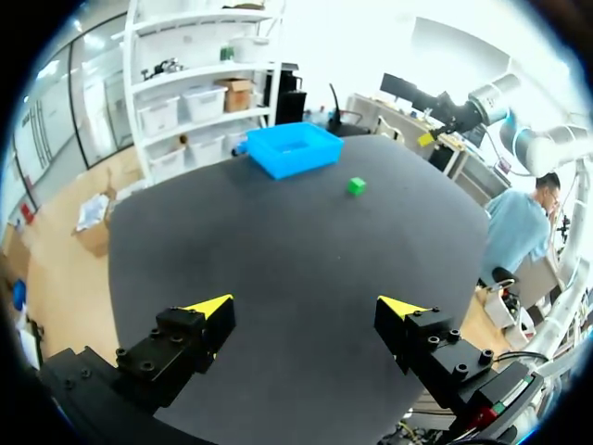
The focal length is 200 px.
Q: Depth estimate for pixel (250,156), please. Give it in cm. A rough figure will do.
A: 52
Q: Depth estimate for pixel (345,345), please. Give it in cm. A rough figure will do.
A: 23
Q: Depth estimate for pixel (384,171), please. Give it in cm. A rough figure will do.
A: 60
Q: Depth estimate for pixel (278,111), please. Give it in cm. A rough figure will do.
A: 161
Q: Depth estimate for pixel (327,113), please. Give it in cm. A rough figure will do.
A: 220
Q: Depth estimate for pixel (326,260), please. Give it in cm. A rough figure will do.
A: 33
